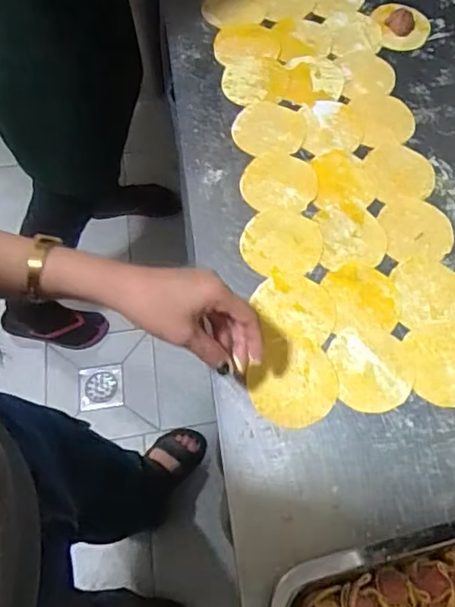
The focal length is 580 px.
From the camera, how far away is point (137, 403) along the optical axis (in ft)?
4.559

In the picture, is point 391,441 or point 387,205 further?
point 387,205

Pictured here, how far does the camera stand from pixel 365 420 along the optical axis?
0.534 m

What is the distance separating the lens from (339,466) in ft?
1.703

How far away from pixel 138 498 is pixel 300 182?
89.5cm

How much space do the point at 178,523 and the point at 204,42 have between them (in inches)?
37.61

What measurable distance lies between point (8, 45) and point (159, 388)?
2.719 feet

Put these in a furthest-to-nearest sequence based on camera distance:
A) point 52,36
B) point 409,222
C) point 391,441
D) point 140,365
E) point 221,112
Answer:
point 140,365
point 52,36
point 221,112
point 409,222
point 391,441

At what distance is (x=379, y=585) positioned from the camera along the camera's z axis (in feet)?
1.485

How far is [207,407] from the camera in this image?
4.445 feet

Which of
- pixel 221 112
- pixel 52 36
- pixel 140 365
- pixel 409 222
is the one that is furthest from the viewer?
pixel 140 365

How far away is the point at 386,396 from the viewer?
1.776 feet

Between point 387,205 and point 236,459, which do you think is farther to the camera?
point 387,205

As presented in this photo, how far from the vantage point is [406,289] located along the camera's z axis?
1.910ft

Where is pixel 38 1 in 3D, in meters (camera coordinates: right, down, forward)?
(-0.244, -0.397, 0.744)

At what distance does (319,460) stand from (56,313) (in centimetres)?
98.5

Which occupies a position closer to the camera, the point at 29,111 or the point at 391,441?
the point at 391,441

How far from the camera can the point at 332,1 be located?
29.29 inches

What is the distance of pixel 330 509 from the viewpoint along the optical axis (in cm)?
50.6

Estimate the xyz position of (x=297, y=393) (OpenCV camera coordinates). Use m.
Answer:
(0.068, 0.081, 0.546)

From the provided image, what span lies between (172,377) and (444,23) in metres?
0.963

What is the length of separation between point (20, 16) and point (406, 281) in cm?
60.2

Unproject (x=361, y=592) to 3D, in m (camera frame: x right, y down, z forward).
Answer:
(0.104, 0.215, 0.452)
